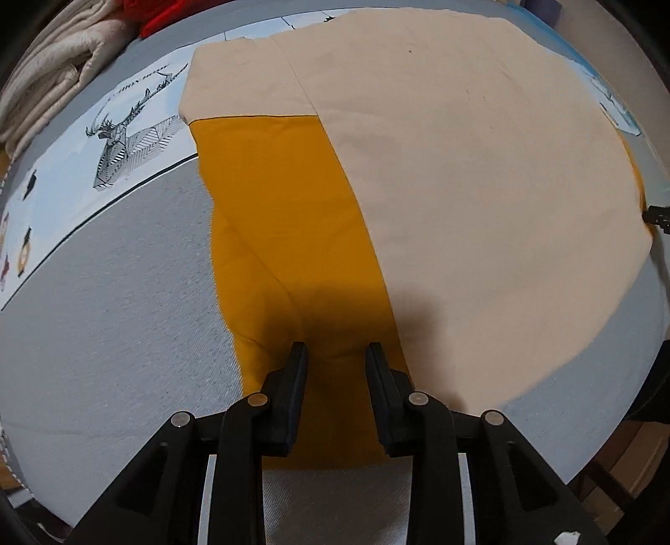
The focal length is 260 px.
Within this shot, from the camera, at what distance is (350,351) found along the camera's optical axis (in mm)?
126

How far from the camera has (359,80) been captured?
0.548 feet

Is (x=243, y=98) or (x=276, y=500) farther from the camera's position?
(x=243, y=98)

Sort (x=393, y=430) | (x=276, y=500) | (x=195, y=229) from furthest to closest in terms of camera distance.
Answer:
(x=195, y=229) > (x=276, y=500) > (x=393, y=430)

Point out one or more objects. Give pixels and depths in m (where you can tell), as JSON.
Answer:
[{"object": "stag drawing", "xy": [126, 138]}, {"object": "grey bed cover", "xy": [105, 315]}, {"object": "garment", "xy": [482, 189], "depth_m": 0.148}]

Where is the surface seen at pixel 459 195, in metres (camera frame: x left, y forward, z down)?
(-0.082, 0.147, -0.057)

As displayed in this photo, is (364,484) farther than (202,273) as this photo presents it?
No

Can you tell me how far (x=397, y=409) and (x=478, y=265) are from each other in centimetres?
10.4

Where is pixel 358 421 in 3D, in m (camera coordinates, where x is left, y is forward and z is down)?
(-0.012, 0.118, 0.070)

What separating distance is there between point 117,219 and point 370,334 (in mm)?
216

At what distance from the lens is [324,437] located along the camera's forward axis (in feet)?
0.382

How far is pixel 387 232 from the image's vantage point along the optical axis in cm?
14.1

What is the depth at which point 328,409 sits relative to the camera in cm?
11.9

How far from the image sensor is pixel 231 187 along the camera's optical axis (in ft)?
0.473

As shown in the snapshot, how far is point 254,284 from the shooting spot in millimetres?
133

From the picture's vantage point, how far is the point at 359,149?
152 mm

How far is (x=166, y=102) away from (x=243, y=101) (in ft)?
0.408

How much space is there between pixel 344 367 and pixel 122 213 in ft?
0.686
